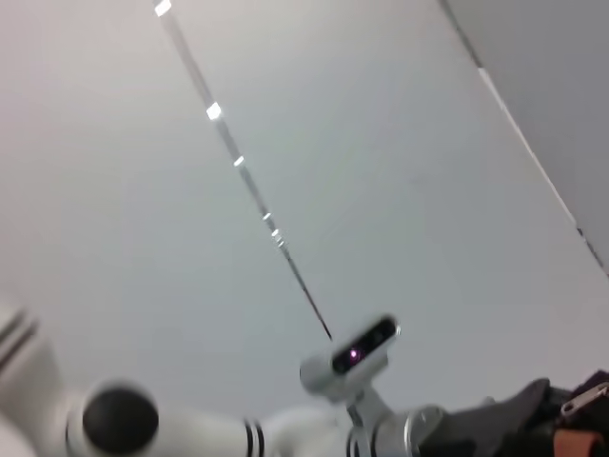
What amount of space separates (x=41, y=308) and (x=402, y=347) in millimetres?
531

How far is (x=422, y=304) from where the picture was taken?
2.868ft

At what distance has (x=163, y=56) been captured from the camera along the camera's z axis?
92.4 centimetres

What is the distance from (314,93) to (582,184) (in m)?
0.43

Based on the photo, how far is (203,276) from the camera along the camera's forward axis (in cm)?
86.8

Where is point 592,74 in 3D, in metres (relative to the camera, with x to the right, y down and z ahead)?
(0.385, -0.213, 0.797)

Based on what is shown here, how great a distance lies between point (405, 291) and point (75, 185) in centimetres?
52.6

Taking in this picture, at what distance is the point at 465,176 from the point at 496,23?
0.24 metres

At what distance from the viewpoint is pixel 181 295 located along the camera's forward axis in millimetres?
861

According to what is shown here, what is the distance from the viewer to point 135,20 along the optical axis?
933mm

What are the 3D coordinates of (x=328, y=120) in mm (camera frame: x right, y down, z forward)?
(28, -177, 928)

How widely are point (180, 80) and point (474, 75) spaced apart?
477 millimetres

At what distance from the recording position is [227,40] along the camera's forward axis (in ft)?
3.10

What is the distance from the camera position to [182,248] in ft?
2.87

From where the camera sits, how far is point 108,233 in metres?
0.87

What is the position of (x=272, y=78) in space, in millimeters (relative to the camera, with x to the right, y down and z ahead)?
(-62, -245, 935)

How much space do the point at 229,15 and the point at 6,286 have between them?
1.780ft

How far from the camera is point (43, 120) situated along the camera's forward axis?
0.89 metres
